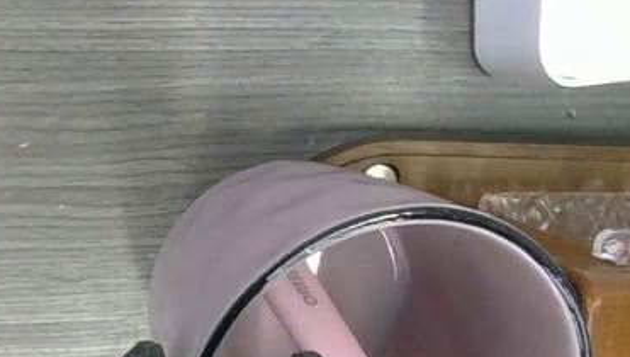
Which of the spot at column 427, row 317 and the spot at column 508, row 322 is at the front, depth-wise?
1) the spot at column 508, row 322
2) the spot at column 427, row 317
1

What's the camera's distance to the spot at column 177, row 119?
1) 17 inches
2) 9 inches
2

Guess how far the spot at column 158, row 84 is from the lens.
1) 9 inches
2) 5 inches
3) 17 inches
1

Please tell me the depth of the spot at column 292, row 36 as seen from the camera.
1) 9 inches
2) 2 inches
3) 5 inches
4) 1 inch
1

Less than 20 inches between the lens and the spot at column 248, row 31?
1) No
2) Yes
2

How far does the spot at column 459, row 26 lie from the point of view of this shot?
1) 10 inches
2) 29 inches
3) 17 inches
1

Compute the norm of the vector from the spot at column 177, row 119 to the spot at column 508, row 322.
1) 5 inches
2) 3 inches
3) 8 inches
1

